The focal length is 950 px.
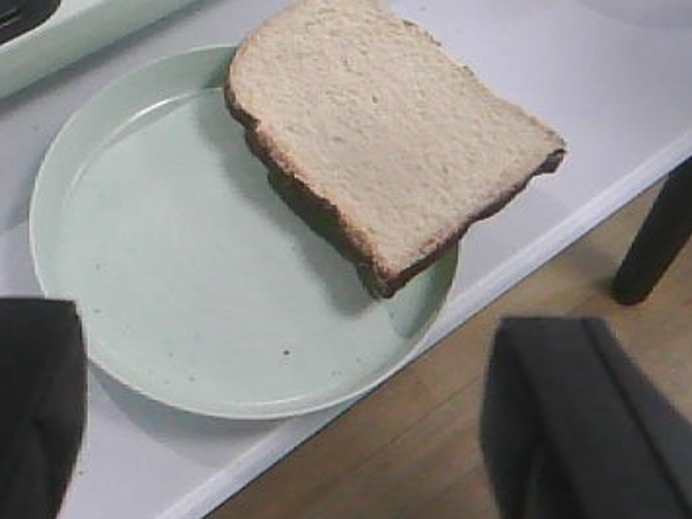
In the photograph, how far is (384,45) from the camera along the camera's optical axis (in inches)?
17.39

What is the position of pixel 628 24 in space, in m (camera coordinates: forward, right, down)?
(0.524, 0.155, -0.129)

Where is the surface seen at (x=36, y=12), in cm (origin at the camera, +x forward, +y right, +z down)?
(39.6, -13.3, -10.5)

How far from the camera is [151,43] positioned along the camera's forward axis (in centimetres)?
47.1

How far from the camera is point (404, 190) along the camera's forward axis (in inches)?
16.03

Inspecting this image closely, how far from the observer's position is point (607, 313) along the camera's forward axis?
4.453 ft

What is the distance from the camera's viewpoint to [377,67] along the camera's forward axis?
0.436 m

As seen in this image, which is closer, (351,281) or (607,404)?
(607,404)

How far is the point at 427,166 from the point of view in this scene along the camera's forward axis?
0.414 m

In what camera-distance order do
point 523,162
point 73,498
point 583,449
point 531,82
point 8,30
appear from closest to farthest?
point 583,449
point 73,498
point 8,30
point 523,162
point 531,82

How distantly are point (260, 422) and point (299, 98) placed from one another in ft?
0.464

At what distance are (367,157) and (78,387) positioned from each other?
31.0cm

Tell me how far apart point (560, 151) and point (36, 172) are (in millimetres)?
234

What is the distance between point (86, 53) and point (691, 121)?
303mm

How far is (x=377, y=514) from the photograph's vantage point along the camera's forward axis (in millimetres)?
1169

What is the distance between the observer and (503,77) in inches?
19.51

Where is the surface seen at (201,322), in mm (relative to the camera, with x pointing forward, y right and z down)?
(399, -60, 26)

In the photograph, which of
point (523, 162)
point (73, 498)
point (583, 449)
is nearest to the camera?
point (583, 449)

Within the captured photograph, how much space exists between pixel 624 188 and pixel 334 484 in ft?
2.570

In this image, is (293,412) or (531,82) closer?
(293,412)

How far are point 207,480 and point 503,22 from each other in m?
0.290

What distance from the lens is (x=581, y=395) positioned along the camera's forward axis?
9.8 cm

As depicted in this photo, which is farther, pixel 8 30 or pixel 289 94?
pixel 289 94
